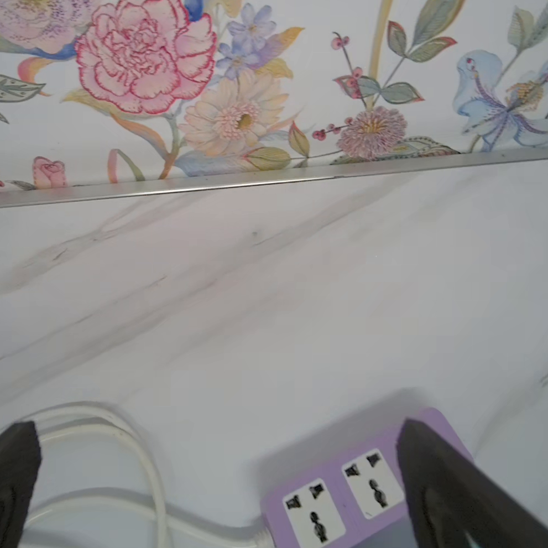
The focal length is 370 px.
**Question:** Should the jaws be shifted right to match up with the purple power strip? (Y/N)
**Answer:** Y

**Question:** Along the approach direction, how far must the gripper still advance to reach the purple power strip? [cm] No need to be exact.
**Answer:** 9 cm

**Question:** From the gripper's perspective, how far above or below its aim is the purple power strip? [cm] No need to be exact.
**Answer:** down 19 cm

